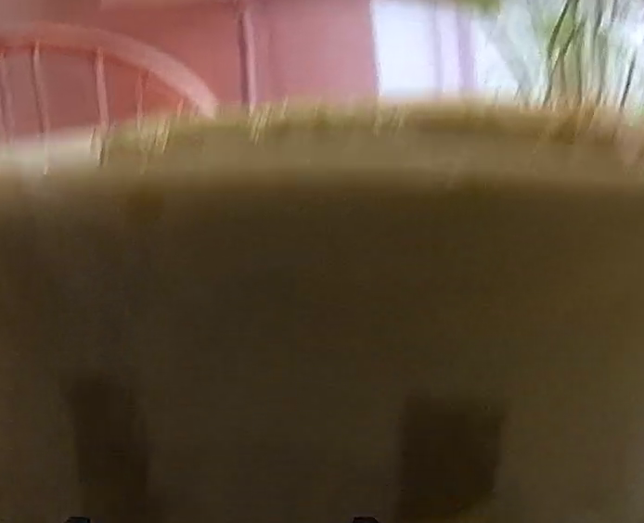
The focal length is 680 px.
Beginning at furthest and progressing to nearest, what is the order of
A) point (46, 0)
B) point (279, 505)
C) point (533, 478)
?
point (46, 0) > point (279, 505) > point (533, 478)

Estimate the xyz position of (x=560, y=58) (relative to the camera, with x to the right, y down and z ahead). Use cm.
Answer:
(20.8, -17.7, 55.7)

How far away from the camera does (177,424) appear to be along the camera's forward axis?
20.2cm

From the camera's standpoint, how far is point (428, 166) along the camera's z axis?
16.4 centimetres

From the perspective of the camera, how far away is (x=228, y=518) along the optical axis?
20.7cm

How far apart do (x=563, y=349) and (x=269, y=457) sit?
0.09 metres

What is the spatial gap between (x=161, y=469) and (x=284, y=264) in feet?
0.27

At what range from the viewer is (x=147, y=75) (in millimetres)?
548

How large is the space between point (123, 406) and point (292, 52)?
41.1 cm

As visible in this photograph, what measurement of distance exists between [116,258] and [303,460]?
0.258 ft

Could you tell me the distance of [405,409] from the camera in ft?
0.59

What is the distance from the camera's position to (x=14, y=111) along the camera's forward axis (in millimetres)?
546

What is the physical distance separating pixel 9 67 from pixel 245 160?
456 millimetres

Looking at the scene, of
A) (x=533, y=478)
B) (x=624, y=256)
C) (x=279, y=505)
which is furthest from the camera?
(x=279, y=505)

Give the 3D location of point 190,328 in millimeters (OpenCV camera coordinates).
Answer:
(-36, 18, 190)

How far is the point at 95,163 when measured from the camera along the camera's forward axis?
18.6 cm

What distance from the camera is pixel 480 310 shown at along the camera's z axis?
0.17 m

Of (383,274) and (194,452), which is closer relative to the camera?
(383,274)

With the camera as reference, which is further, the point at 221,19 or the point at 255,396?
the point at 221,19

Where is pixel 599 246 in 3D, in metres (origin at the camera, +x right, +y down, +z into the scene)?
(0.066, -0.005, 0.157)

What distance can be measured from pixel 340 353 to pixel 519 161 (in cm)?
6.8

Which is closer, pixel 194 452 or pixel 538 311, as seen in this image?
pixel 538 311

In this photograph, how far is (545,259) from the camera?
0.528 feet
